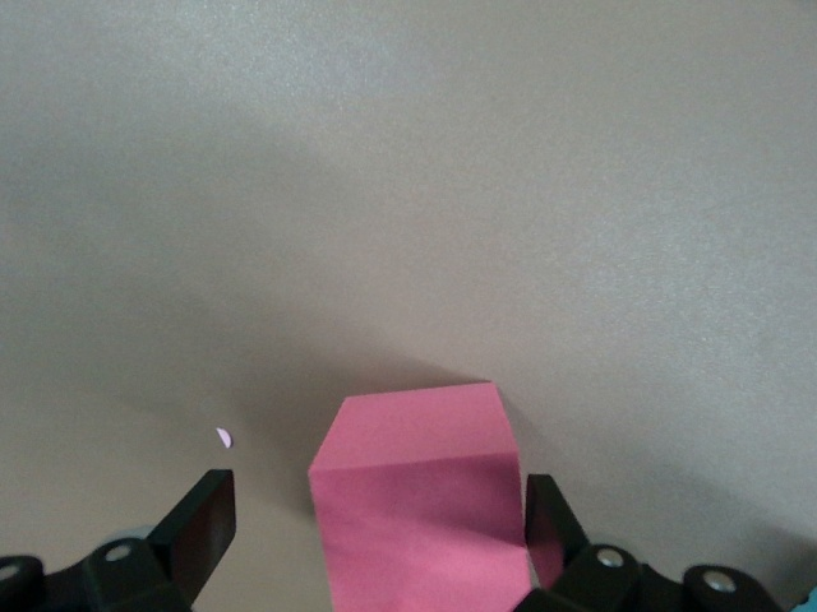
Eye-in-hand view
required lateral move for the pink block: right
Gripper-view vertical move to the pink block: up
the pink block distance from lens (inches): 5.3
